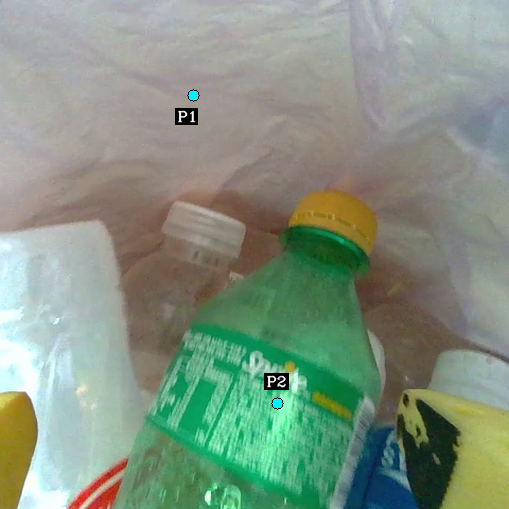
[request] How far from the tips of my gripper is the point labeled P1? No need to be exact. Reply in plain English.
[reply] Measured from the fingertips, the point labeled P1 is 8 cm away.
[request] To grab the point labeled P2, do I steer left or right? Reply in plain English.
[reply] Measured against the claw, the point labeled P2 lies right.
